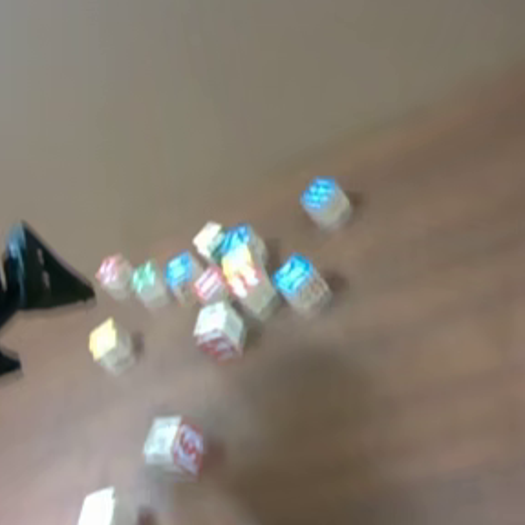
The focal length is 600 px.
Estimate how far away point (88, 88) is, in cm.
64.6
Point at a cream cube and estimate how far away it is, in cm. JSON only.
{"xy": [112, 346], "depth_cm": 59.3}
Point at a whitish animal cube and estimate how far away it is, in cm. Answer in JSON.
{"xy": [174, 445], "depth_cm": 42.8}
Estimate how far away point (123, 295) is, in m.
0.724
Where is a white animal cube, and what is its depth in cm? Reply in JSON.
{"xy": [300, 282], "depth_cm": 48.1}
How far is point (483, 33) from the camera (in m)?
0.569
